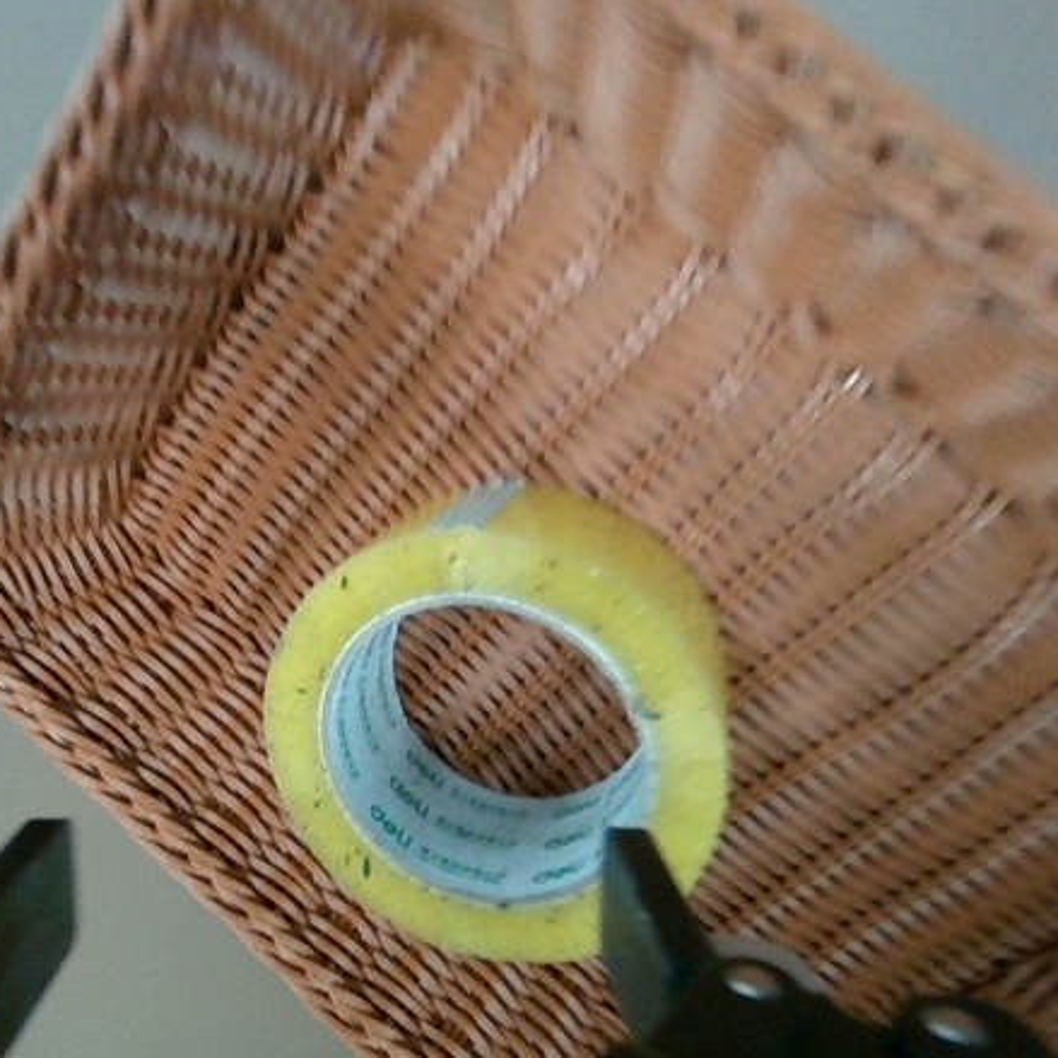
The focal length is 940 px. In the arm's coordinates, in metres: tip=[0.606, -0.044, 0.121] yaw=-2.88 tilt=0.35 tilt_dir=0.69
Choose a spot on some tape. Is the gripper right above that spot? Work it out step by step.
Tape: pixel (497, 721)
Going straight down, the gripper lands at: (490, 650)
Error right in the image ≈ 0.002 m
Error up in the image ≈ -0.022 m
Image right, in the arm's axes = (cos(yaw), sin(yaw)) = (cos(-2.88), sin(-2.88)) = (-0.966, -0.259)
Image up, in the arm's axes = (-sin(yaw), cos(yaw)) = (0.259, -0.966)
Move = error right × image right + error up × image up = 0.002 × (-0.966, -0.259) + (-0.022) × (0.259, -0.966) = (-0.008, 0.021) m
New position = tip + move = (0.606, -0.044) + (-0.008, 0.021) = (0.598, -0.023) m
Length of the move = √((-0.008)² + 0.021²) = 0.022 m
Lined up (within 0.02 m)? 0.022 ≥ 0.02, so no
